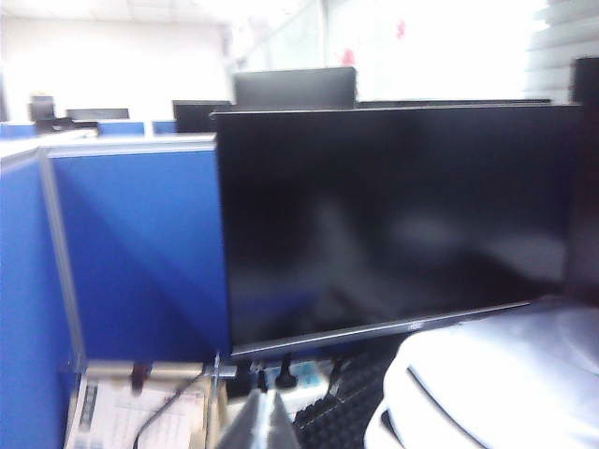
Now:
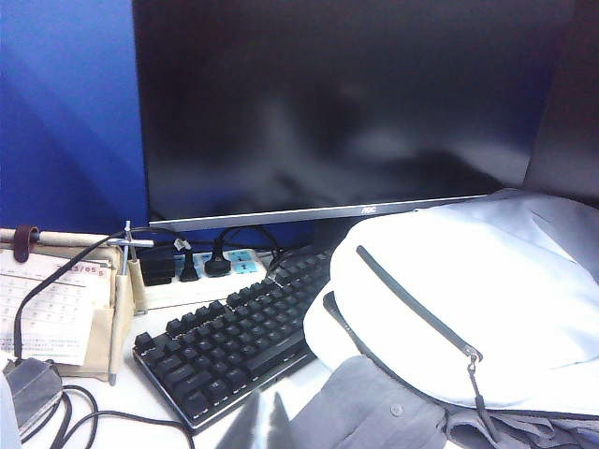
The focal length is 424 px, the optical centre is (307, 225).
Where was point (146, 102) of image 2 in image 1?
[230, 262]
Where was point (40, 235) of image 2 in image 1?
[151, 372]
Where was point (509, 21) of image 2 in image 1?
[522, 160]
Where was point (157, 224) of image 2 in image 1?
[238, 355]
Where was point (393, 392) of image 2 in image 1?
out of view
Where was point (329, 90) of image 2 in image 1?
[371, 234]
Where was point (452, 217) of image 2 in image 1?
[492, 334]
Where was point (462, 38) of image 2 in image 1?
[481, 180]
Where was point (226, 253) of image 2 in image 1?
[292, 368]
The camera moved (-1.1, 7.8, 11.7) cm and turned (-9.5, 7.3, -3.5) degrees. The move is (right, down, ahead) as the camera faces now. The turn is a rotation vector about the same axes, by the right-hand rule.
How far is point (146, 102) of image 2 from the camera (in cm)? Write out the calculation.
Same point in image 1: (230, 262)
Lens distortion: small
Corrected for the turn = (230, 262) rotated by (9.5, -7.3, 3.5) degrees = (172, 185)
Shift in y = 185 - 102 = 83 px
Pixels from centre = 185 - 225 = -40 px
Depth = (focal length × move down - pixels from centre × move ahead) / shift = (424 × 7.8 - (-40) × 11.7) / 83 = (3307.2 - (-468)) / 83 = 3775.2 / 83 = 45.5 cm
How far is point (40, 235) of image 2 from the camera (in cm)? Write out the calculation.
Same point in image 1: (151, 372)
Lens distortion: small
Corrected for the turn = (151, 372) rotated by (9.5, -7.3, 3.5) degrees = (87, 291)
Shift in y = 291 - 235 = 56 px
Pixels from centre = 291 - 225 = 66 px
Depth = (focal length × move down - pixels from centre × move ahead) / shift = (424 × 7.8 - 66 × 11.7) / 56 = (3307.2 - 772.2) / 56 = 2535 / 56 = 45.3 cm
